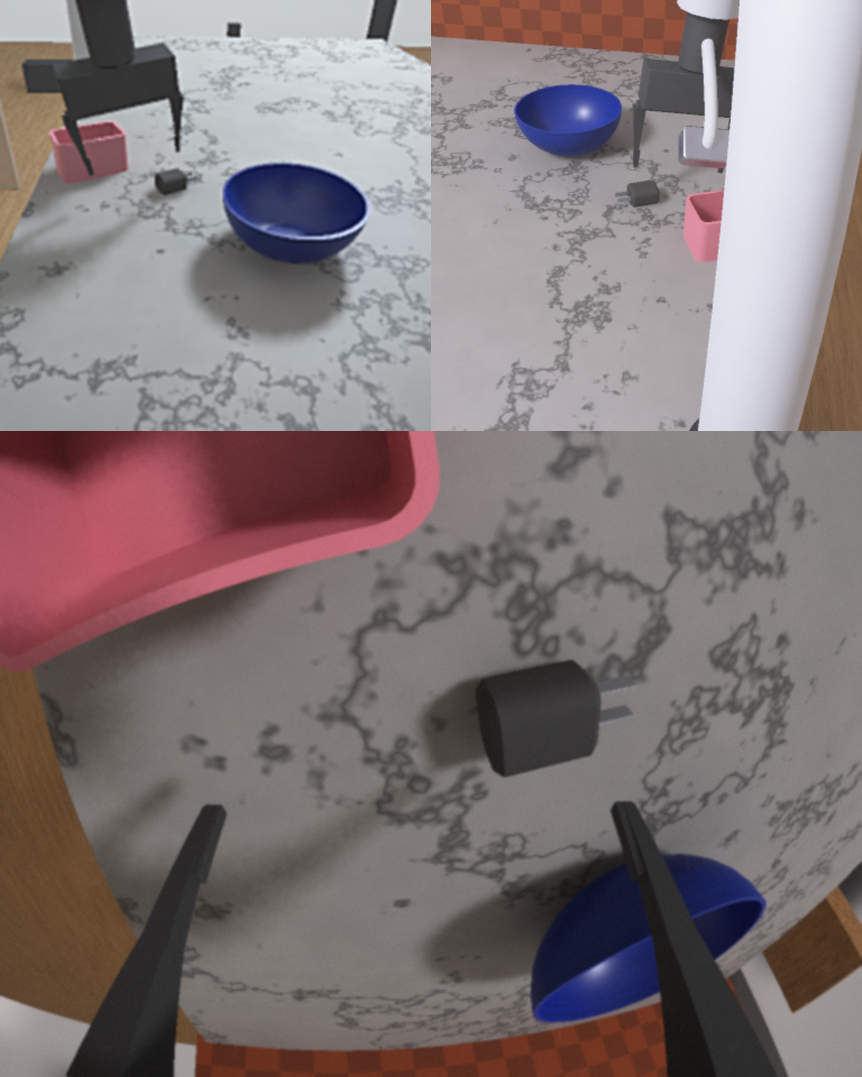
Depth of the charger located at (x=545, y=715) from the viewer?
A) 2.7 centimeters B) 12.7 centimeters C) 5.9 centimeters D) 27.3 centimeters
B
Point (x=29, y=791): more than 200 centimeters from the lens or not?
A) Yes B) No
B
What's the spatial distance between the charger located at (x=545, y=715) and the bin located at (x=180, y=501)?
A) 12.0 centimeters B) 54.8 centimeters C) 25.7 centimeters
A
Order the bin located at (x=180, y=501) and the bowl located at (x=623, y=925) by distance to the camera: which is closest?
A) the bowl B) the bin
B
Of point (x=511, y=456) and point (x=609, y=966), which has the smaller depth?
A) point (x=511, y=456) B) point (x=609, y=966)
A
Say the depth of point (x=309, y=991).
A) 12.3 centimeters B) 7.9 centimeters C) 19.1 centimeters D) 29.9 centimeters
D
